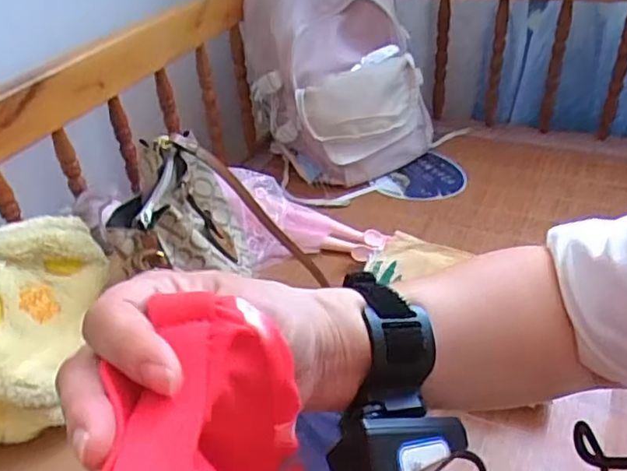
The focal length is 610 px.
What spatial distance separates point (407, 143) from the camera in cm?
117.1

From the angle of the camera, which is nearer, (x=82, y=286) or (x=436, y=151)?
(x=82, y=286)

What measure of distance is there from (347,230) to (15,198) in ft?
1.59

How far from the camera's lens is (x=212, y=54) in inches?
43.04

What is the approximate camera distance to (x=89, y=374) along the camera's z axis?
191 millimetres

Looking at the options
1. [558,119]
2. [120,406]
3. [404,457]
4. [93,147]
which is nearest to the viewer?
[120,406]

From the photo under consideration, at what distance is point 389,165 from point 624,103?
0.47 metres

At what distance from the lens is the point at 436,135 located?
4.307ft

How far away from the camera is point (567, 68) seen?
4.090ft

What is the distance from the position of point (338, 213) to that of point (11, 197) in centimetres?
51.2

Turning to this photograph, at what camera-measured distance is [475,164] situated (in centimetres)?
116.0

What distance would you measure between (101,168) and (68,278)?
260 mm

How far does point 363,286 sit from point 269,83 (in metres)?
0.92

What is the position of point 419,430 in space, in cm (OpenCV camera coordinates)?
(5.1, 9.3, 28.7)

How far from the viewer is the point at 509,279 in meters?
0.34

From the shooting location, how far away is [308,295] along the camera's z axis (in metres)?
0.28

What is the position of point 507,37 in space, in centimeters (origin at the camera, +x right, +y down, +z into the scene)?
(37.6, -38.0, 121.1)

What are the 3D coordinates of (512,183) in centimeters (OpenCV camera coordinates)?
(35.7, -9.2, 110.6)

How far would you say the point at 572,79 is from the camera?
127.8cm

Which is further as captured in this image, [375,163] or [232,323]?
[375,163]

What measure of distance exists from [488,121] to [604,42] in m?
0.27

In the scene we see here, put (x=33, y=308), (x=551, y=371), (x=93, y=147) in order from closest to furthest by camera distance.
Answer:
(x=551, y=371)
(x=33, y=308)
(x=93, y=147)

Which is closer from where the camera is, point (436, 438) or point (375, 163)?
point (436, 438)
